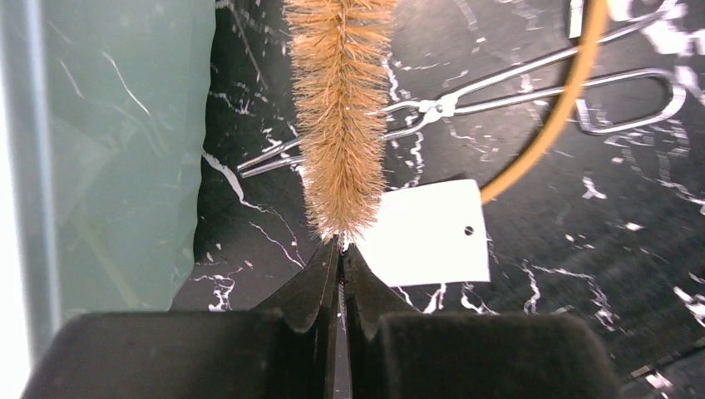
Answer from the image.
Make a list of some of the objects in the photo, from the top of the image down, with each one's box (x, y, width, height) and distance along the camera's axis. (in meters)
- orange rubber tube: [481, 0, 127, 204], 0.205 m
- clear plastic container: [0, 0, 215, 358], 0.215 m
- white plastic card: [357, 180, 133, 107], 0.214 m

